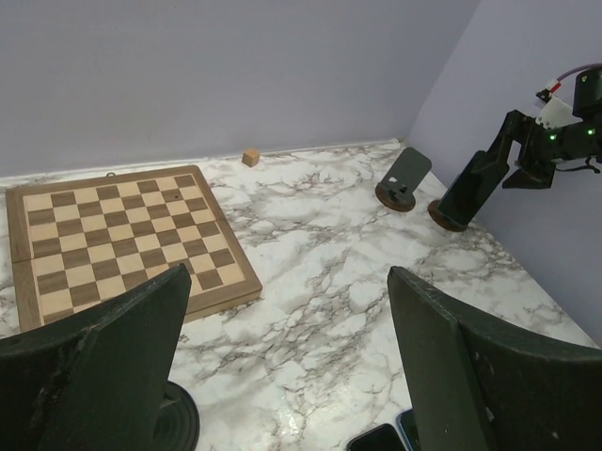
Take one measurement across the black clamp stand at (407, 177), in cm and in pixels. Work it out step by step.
Actual size ~ 12.6 cm
Endpoints: (387, 207), (423, 156)
Size in the image = sqrt((423 - 387)**2 + (207 - 156)**2) = 62 px
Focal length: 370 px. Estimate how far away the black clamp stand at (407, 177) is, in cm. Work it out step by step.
Distance = focal length * actual size / size in the image = 370 * 12.6 / 62 = 75.2 cm
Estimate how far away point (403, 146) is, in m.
0.984
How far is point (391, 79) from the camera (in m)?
0.829
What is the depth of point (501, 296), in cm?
69.3
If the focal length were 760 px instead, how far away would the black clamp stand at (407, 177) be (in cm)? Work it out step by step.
Distance = focal length * actual size / size in the image = 760 * 12.6 / 62 = 154.5 cm
